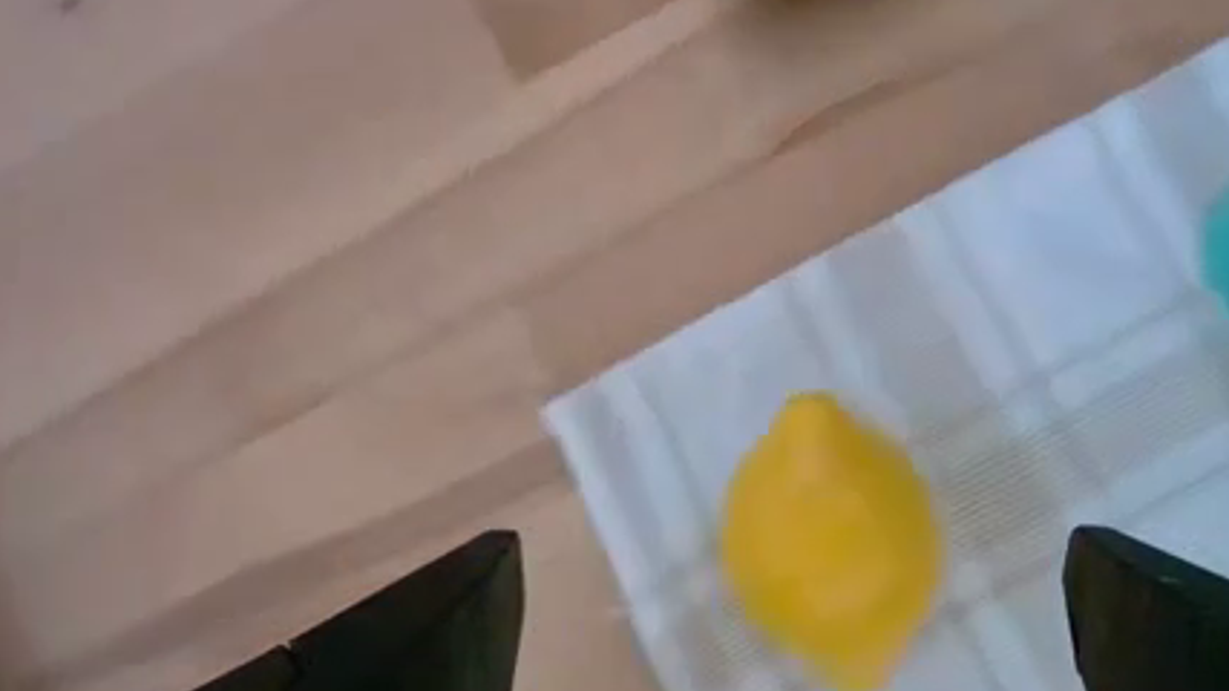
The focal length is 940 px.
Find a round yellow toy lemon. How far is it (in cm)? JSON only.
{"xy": [827, 513], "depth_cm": 16.9}
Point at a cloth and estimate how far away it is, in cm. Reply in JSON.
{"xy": [1005, 323], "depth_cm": 20.8}
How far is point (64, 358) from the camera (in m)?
0.220
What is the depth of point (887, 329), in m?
0.209
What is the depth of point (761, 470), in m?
0.174
